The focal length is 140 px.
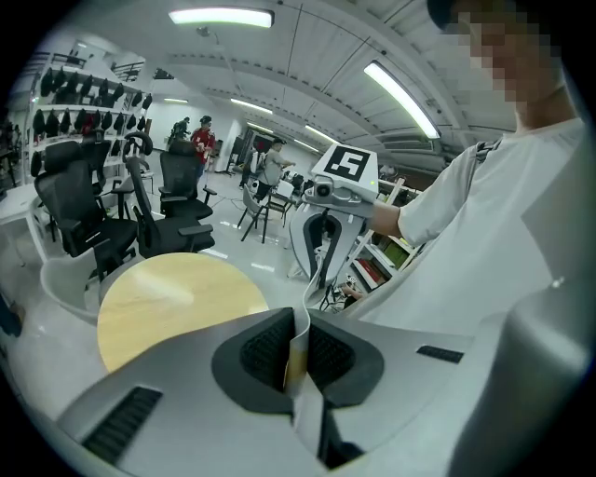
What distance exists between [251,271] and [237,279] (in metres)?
1.17

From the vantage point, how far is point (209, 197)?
2.93 m

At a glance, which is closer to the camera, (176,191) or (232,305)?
(232,305)

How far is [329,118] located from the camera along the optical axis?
298.8 cm

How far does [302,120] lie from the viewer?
3654 mm

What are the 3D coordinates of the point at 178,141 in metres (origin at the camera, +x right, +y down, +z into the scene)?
(-1.352, -1.137, 1.142)

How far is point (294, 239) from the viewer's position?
169 mm

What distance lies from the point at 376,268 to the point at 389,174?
1.95m

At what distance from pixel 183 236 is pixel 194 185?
1.17 m

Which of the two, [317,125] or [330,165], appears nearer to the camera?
[330,165]

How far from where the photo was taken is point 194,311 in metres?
0.37

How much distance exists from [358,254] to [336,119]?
341.1 centimetres

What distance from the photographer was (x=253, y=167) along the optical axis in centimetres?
250.1

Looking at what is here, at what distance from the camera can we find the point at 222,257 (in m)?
1.65

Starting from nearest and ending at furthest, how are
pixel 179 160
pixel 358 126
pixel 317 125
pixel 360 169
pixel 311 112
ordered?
pixel 360 169, pixel 179 160, pixel 358 126, pixel 311 112, pixel 317 125

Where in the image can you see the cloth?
(296, 343)

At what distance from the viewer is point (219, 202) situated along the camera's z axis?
2869 mm

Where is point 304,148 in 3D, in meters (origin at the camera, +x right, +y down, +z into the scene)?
(0.323, -3.270, 4.551)
